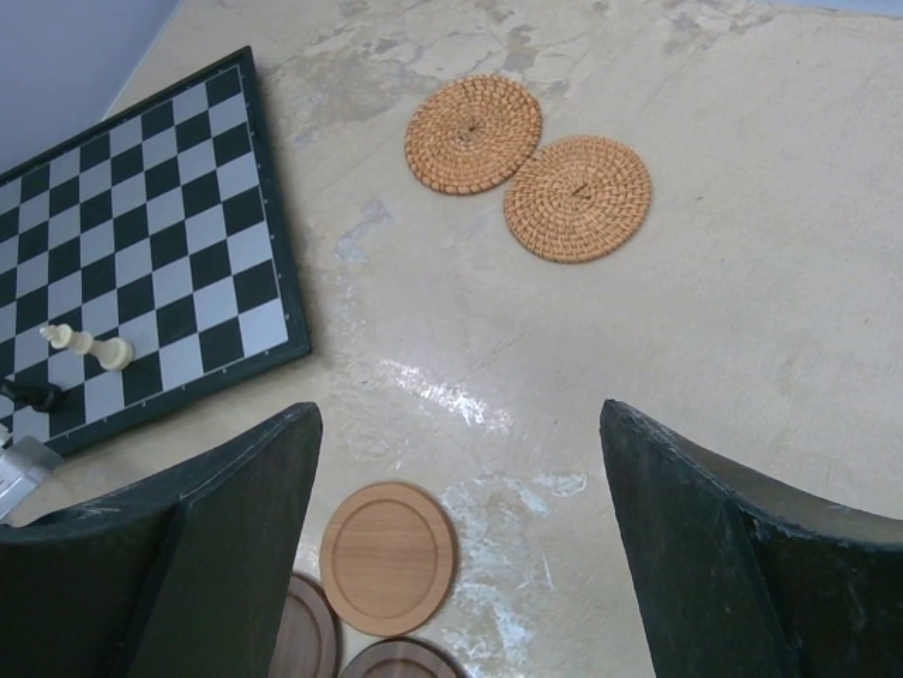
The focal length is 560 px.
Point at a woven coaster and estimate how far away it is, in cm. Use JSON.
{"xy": [579, 198], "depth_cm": 38.2}
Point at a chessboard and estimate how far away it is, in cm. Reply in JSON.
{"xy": [146, 233], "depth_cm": 46.3}
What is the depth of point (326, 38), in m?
0.508
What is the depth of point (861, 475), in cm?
29.1
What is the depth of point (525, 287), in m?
0.377
